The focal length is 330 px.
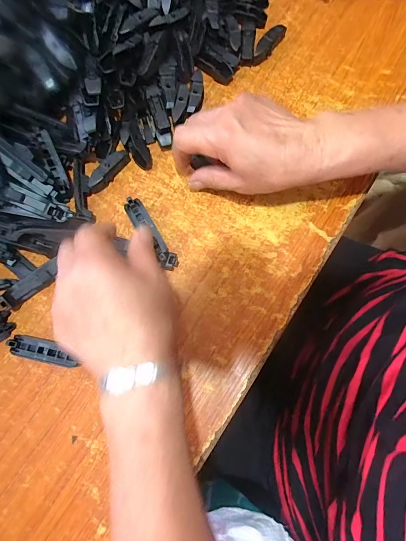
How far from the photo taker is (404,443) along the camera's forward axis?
20.1 cm

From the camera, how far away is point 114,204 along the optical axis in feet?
1.12

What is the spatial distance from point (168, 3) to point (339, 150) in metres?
0.26

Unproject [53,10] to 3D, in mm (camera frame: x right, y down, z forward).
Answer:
(-147, -257, 326)

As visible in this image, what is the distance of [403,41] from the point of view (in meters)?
0.38

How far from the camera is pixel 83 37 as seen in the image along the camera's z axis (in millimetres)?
337

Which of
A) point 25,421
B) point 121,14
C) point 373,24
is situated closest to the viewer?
point 25,421

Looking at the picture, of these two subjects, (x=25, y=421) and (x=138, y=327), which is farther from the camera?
(x=25, y=421)

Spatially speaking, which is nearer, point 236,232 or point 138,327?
point 138,327

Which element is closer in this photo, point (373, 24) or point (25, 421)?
point (25, 421)

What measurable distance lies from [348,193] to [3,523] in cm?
43.3

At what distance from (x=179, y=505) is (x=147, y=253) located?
165mm

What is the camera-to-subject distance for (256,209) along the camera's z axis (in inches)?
13.15

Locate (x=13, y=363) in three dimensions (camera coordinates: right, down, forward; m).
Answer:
(-0.176, 0.087, 0.307)

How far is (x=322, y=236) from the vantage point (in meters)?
0.33

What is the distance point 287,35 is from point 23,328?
429 mm

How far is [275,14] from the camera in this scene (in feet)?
1.28

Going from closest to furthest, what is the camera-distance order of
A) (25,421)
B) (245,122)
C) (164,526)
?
(164,526) → (245,122) → (25,421)

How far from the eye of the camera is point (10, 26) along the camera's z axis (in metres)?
0.32

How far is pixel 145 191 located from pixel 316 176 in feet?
0.56

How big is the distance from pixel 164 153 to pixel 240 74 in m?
0.13

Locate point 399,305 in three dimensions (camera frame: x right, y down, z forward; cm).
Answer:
(15.9, 2.8, 26.6)

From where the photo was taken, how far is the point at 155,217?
0.34m
